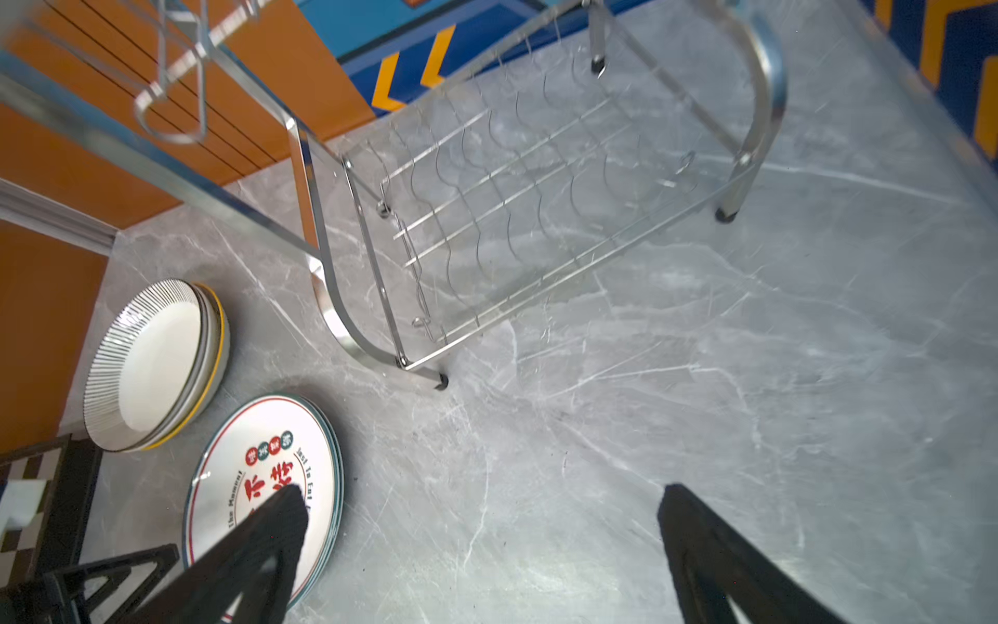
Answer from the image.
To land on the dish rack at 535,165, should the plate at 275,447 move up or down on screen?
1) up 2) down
1)
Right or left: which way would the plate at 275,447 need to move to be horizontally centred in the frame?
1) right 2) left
1)
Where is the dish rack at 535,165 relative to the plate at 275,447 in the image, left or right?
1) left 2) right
2)
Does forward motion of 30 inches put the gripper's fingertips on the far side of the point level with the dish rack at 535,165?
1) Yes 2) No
1)
